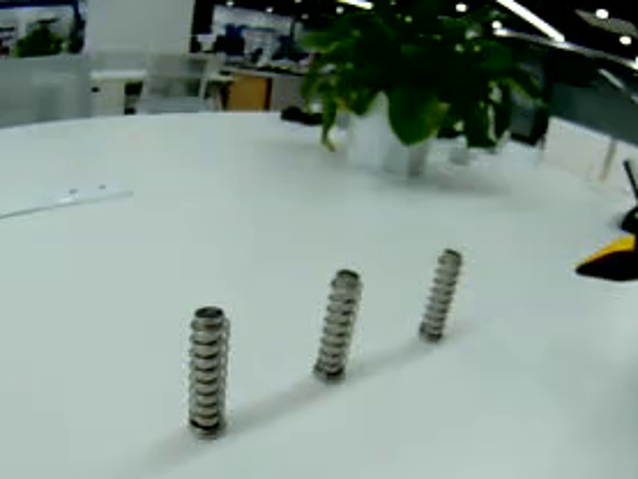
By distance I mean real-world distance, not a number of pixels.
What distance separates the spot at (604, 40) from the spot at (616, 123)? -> ~120.4cm
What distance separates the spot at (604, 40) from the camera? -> ~554.2cm
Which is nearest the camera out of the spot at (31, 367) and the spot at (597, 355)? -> The spot at (31, 367)
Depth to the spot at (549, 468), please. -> ~20.1cm
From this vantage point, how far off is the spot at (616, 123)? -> ~564.0cm
